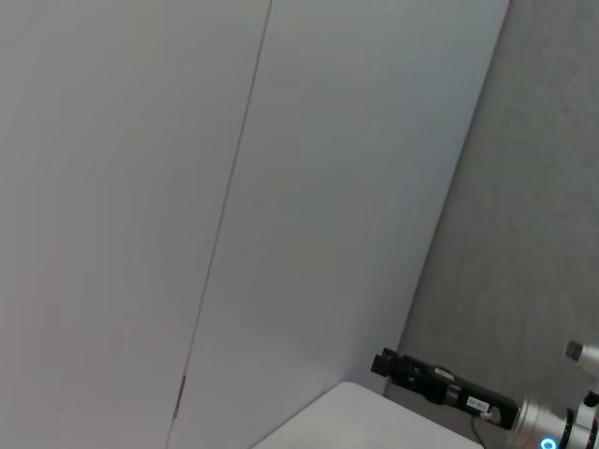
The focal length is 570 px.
Of pixel (40, 335) and pixel (444, 202), which has the smaller depth?
Answer:
pixel (40, 335)
Am I right that pixel (37, 336) is closer to the camera than pixel (263, 70), or not? True or false?
Answer:
true
How much extra depth does pixel (436, 335) have over pixel (291, 152)? A rough figure will do.
Answer:
approximately 653 mm
How far is pixel (224, 301) from me, looking through this camera? A rough figure will do.
Answer:
approximately 530 mm
Straight-line distance, pixel (40, 335) to pixel (224, 301)? A rough figure will do.
Answer:
approximately 197 mm
